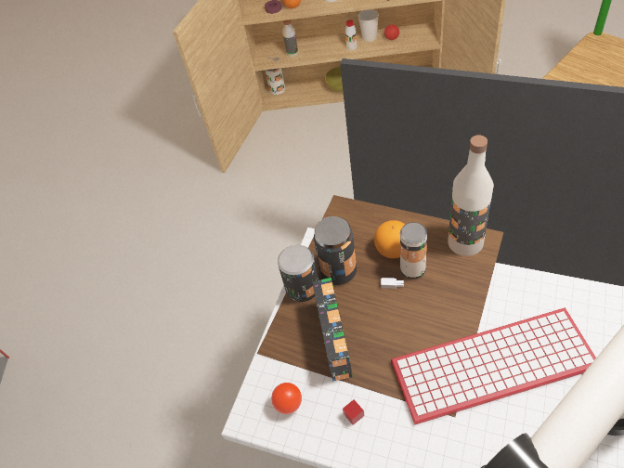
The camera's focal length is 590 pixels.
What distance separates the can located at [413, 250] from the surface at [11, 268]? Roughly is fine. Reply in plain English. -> The actual distance between the can located at [413, 250] and the surface at [11, 268] is close to 179 cm.
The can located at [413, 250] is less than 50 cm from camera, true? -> No.
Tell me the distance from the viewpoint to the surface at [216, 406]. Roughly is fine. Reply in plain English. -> From the viewpoint of this photo, the surface at [216, 406] is 187 cm away.
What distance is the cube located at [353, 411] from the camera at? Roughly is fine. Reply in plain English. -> The distance between the lens and the cube located at [353, 411] is 107 cm.
